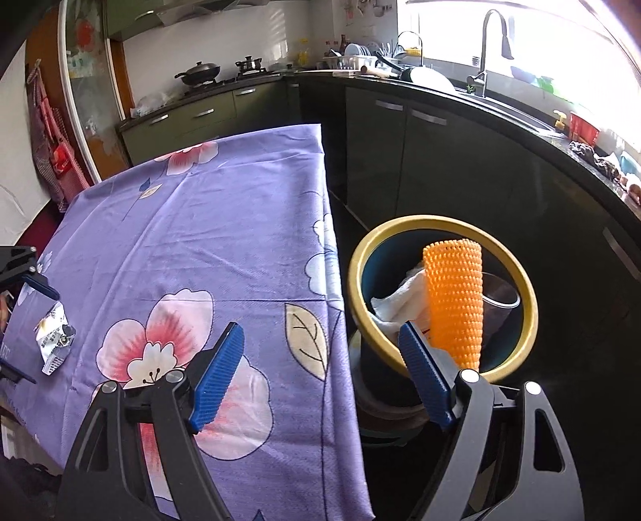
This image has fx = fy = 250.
**Question:** What's the depth to the wok at column 198, row 72? A rough figure will do.
**Answer:** Approximately 127 cm.

**Question:** What is the depth value of pixel column 117, row 265? A rough figure will do.
**Answer:** Its depth is about 22 cm.

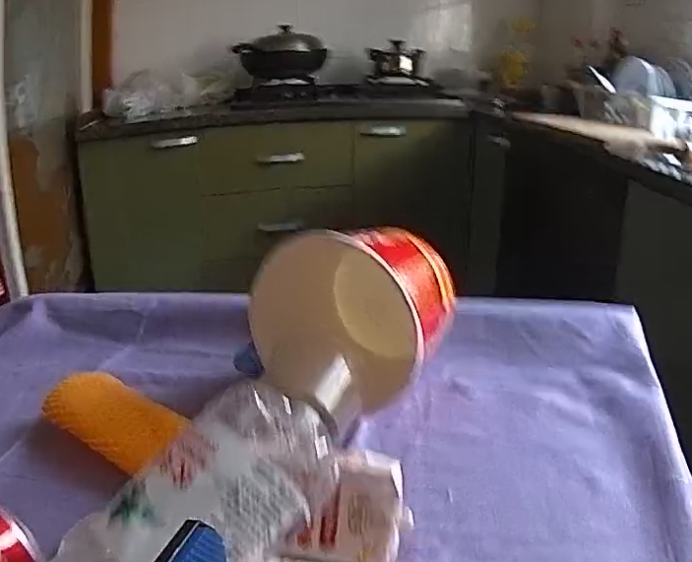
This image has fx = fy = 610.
**Question:** What's the depth to pixel column 514, row 63? A rough figure will do.
**Answer:** Approximately 225 cm.

**Question:** What is the depth value of pixel column 336, row 216? A rough figure will do.
**Answer:** Its depth is about 197 cm.

